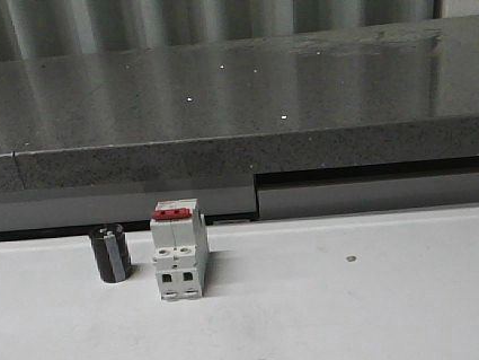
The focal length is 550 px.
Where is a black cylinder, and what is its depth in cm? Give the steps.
Position in the image: (107, 237)
Edges: (104, 224), (118, 281)
Size in the image = sqrt((118 - 104)**2 + (281 - 224)**2) = 59 px
Real size ~ 5.2 cm
Depth = focal length * real size / size in the image = 550 * 5.2 / 59 = 48.5 cm
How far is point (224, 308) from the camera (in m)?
0.450
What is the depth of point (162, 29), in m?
1.049
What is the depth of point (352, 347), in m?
0.393
